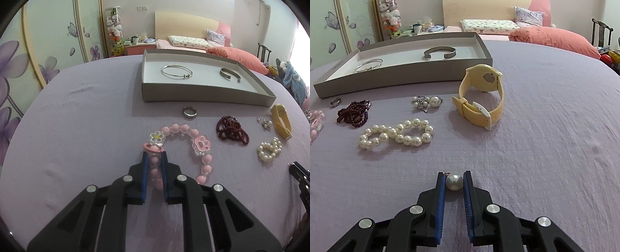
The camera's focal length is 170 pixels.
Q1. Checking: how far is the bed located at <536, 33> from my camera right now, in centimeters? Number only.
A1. 100.2

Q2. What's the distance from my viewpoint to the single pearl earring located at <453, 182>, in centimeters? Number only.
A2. 11.8

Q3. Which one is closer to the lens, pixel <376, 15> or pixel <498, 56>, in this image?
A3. pixel <498, 56>

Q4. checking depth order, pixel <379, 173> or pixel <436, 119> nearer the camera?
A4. pixel <379, 173>

